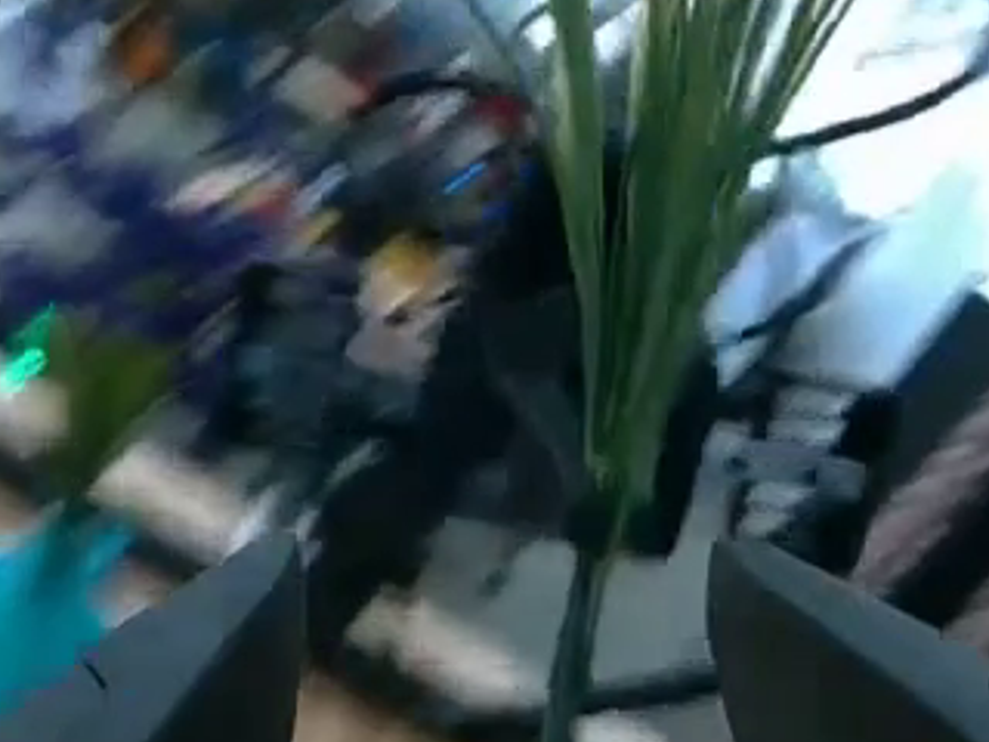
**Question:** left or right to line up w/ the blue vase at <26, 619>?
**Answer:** left

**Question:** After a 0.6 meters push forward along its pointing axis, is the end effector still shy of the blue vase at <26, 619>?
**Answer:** No

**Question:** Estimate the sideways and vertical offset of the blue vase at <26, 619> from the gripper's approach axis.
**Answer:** 0.207 meters left, then 0.205 meters down

